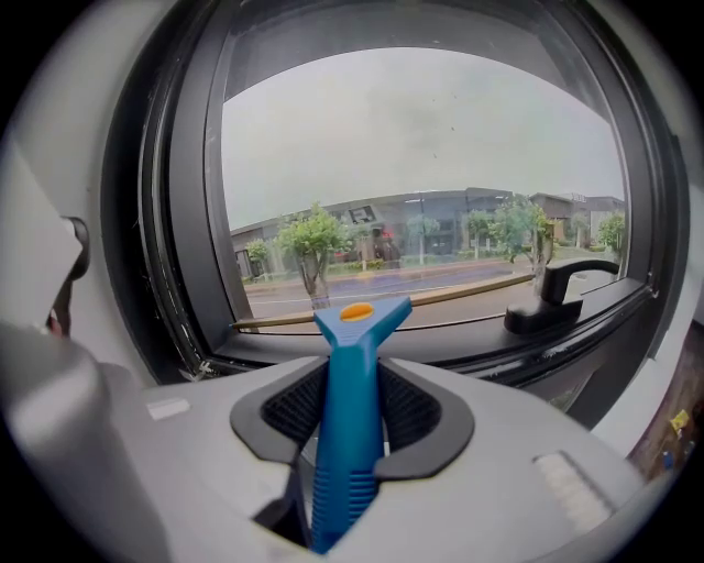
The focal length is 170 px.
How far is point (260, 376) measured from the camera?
0.06m

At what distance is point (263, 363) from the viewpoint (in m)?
0.16

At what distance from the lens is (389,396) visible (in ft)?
0.26

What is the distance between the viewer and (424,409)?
5.6 cm

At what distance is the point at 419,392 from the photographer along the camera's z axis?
0.195 ft

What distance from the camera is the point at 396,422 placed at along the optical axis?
0.07 m

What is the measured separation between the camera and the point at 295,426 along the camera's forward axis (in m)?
0.06

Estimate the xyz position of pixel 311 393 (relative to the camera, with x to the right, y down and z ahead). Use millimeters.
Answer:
(-23, 60, 76)

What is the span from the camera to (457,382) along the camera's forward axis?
5.9cm

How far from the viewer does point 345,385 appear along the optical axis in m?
0.08

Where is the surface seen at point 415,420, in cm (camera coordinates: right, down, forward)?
(2.7, 6.4, 5.9)

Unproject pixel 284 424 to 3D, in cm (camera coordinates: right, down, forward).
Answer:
(-3.1, 6.4, 5.5)
